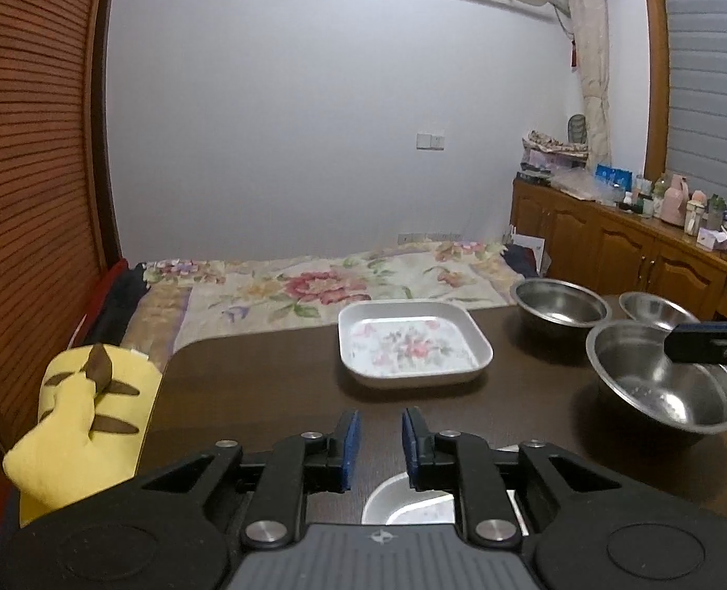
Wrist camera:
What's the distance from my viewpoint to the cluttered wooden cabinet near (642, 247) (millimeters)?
1309
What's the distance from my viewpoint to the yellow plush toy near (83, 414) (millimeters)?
363
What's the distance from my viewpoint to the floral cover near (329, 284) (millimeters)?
1256
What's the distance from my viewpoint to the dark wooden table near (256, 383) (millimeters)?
351
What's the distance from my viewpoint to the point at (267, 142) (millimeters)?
1928
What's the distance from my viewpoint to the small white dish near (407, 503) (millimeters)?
220
